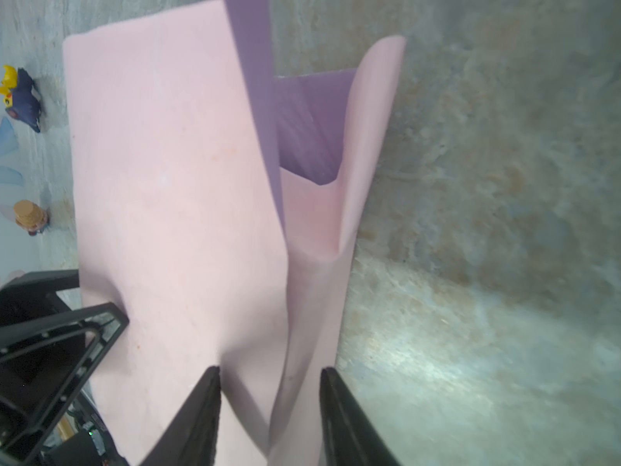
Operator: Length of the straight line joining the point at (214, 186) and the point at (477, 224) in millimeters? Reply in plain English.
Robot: That's roughly 105 mm.
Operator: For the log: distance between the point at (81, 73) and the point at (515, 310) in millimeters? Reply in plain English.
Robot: I get 192 mm.
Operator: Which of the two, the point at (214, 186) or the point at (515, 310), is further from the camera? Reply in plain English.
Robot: I think the point at (515, 310).
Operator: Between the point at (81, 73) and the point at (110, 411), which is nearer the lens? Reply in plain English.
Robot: The point at (81, 73) is nearer.
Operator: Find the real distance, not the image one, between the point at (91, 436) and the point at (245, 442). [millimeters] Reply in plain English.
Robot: 472 mm
